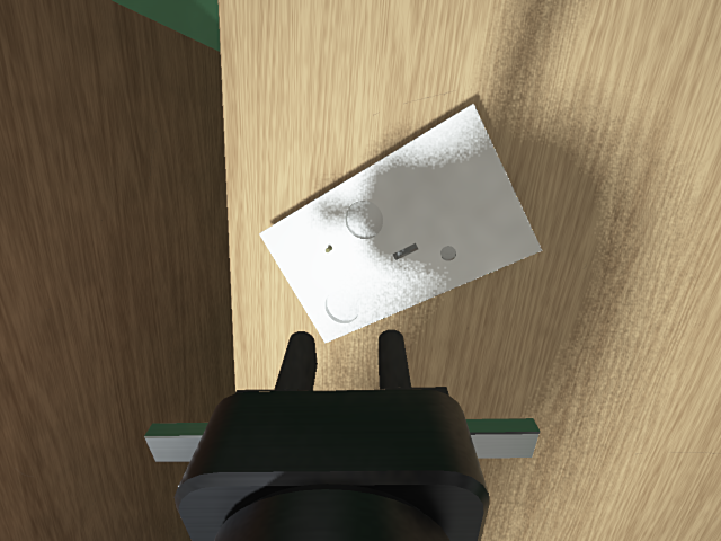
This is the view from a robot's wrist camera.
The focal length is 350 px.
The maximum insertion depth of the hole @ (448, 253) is 0.5 cm.
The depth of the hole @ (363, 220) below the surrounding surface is 0.6 cm.
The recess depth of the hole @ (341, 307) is 0.7 cm.
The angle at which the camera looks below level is 68 deg.
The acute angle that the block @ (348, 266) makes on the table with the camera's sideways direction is 30 deg.
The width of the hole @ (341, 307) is 3.4 cm.
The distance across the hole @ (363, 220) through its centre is 3.3 cm.
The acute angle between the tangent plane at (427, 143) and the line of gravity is 90 deg.
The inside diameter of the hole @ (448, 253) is 1.3 cm.
